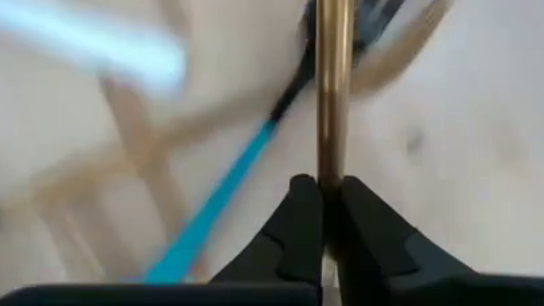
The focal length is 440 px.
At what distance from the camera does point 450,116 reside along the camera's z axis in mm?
158

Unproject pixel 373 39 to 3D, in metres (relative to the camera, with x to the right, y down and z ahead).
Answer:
(0.037, -0.042, 0.158)

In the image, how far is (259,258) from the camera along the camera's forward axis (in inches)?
2.68

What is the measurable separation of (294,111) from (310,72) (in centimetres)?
1.5

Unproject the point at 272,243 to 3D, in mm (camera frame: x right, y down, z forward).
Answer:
(0, 15, 73)

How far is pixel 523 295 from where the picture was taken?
0.117 feet

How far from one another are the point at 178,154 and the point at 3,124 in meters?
0.070

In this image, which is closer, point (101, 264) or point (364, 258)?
point (364, 258)

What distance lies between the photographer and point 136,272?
0.169 meters

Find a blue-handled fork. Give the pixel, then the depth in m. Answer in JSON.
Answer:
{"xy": [226, 194], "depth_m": 0.164}

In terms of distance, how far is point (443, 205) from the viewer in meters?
0.160

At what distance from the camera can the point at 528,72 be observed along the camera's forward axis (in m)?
0.154

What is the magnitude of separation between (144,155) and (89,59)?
4.1cm

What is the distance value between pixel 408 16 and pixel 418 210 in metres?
0.071

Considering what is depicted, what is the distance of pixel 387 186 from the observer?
16.1cm

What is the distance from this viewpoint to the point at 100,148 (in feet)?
0.546

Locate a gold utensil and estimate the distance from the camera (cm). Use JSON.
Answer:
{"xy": [334, 26], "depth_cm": 9.5}

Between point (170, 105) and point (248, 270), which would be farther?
point (170, 105)
